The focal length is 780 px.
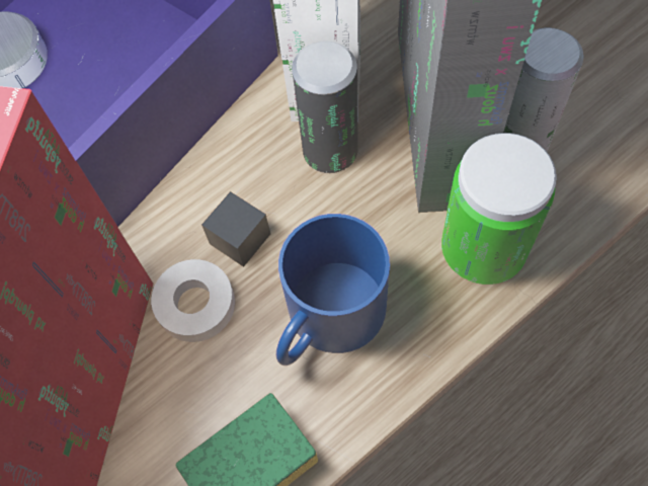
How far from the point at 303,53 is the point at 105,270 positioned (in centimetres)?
23.5

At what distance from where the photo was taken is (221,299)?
0.672 meters

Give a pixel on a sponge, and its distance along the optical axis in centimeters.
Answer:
(251, 451), 59.8 centimeters

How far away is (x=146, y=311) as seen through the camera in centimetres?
69.1

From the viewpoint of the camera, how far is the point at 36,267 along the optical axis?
47.6 cm

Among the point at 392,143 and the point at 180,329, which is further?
the point at 392,143

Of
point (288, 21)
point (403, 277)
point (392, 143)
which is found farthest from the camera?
point (392, 143)

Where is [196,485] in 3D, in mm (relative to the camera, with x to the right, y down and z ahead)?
(-96, 183, 589)

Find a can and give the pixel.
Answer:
(2,51)

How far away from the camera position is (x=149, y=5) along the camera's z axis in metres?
0.840

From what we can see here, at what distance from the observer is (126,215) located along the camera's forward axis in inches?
28.67

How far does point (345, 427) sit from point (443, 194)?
218 millimetres

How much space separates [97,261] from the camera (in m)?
0.569

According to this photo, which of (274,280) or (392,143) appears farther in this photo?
(392,143)

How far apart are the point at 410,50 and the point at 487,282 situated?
21.6cm

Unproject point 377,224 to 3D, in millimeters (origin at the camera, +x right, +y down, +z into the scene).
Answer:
(49, -17, 718)

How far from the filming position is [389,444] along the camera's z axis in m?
1.409

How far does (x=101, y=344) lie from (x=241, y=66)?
309mm

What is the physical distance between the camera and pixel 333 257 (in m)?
0.688
